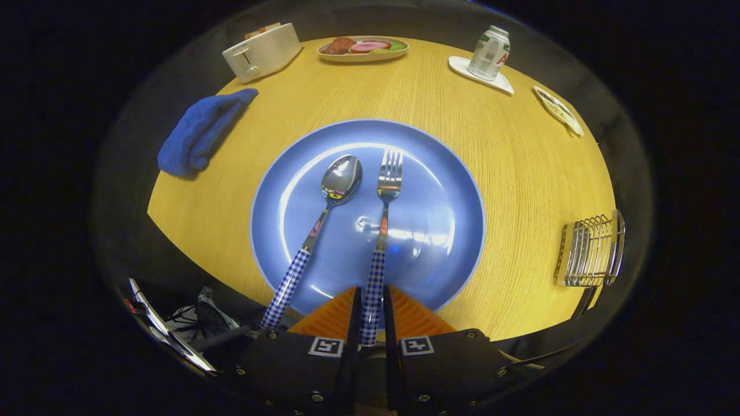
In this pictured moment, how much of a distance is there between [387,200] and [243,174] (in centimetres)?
19.2

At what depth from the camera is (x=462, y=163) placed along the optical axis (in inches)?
6.17

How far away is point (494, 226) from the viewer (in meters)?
0.175

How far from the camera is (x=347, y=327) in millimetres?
85

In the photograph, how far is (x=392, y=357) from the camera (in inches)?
2.49

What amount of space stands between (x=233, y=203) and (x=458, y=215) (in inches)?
10.10

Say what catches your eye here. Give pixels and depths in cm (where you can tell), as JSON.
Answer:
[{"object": "wooden table", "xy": [520, 150], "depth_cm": 19.3}, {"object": "blue plate", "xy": [451, 190], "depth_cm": 17.0}, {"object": "wire cutlery holder", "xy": [589, 251]}, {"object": "spoon", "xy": [320, 225], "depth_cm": 16.0}, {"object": "fork", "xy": [383, 231], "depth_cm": 16.0}]

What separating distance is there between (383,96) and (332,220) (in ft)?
0.703

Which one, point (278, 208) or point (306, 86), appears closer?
point (278, 208)

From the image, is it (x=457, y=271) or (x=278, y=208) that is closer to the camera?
(x=457, y=271)

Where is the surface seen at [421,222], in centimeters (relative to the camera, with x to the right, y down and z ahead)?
(4.3, 0.7, 17.1)

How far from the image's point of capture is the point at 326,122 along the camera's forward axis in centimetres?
21.1

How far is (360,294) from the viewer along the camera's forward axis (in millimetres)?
134

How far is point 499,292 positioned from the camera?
16.0 cm

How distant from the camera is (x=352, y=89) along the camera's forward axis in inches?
9.04

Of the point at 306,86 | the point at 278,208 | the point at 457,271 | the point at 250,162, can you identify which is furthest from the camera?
the point at 306,86

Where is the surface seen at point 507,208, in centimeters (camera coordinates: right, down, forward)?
(15.1, -0.9, 17.8)

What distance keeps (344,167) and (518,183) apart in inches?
8.25
